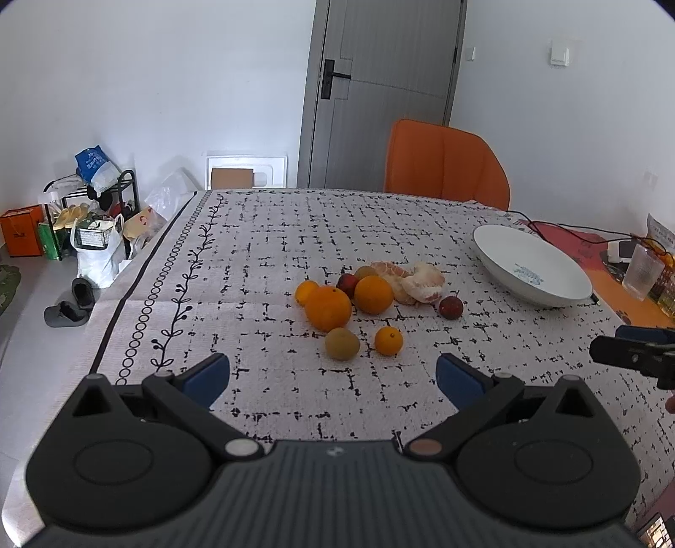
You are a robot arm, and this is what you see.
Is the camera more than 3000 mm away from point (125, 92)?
no
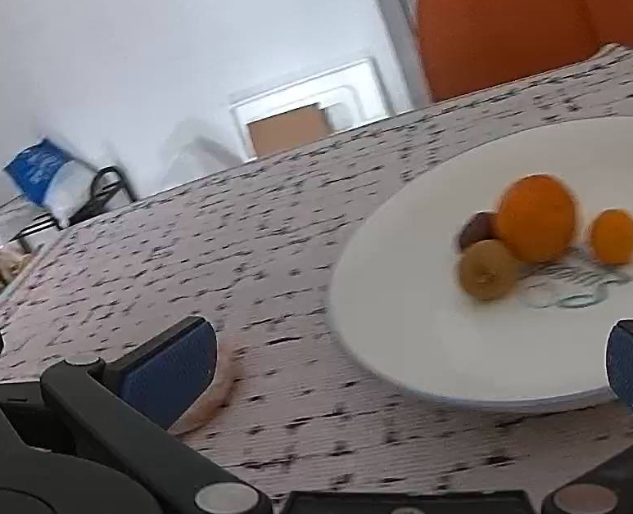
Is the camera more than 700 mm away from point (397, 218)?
no
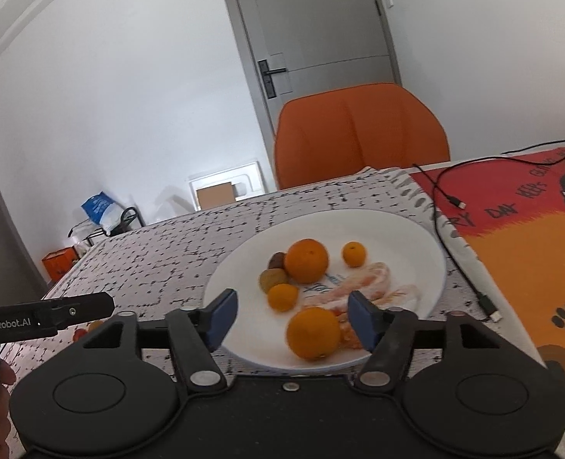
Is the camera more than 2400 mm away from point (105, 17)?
no
